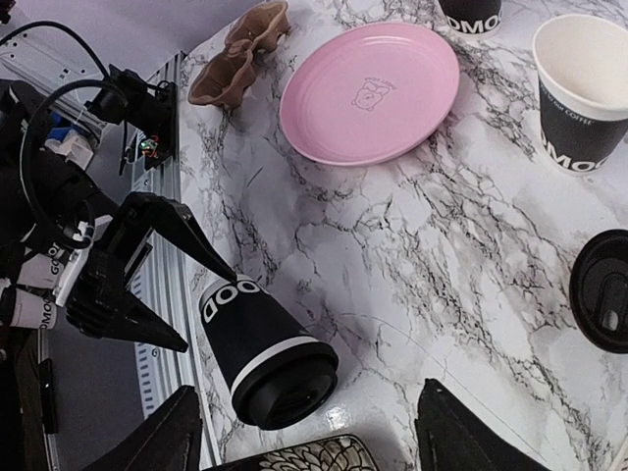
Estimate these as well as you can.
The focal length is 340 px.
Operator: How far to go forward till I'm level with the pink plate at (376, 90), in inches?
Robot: Approximately 12.2 inches.
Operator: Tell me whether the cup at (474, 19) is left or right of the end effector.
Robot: Right!
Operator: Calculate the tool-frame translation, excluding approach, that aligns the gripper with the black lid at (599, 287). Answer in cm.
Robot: The sideways and vertical offset from the gripper's axis to the black lid at (599, 287) is 21.6 centimeters to the right and 2.8 centimeters down.
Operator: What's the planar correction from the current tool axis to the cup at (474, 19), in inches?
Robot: To center the cup at (474, 19) on the tool axis, the gripper moves 6.8 inches to the right and 6.6 inches up.
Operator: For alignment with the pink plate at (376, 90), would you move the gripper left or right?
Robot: It's right for the pink plate at (376, 90).
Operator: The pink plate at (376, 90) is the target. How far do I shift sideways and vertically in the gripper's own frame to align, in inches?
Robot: It's 3.0 inches to the right and 3.1 inches up in the gripper's frame.
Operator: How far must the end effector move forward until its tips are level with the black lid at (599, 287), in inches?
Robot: The black lid at (599, 287): 3.3 inches.
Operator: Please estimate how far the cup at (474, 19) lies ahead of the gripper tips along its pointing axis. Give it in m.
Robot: Roughly 0.277 meters.
